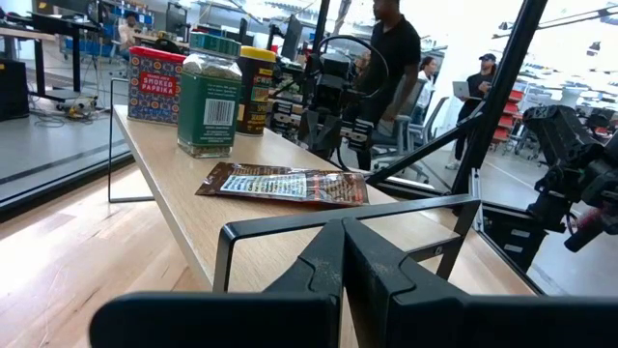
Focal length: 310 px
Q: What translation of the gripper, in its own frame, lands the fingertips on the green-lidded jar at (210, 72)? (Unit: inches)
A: left by 4; up by 2; forward by 7
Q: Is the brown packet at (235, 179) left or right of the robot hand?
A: left
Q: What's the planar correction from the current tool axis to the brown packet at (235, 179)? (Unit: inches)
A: left by 3; down by 1
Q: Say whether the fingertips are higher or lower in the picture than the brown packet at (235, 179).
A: lower
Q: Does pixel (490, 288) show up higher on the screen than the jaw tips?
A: no
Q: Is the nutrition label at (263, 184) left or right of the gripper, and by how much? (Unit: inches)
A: left by 2
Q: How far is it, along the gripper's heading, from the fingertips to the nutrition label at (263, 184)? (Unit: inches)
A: 5
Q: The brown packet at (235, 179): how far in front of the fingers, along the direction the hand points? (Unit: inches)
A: 5
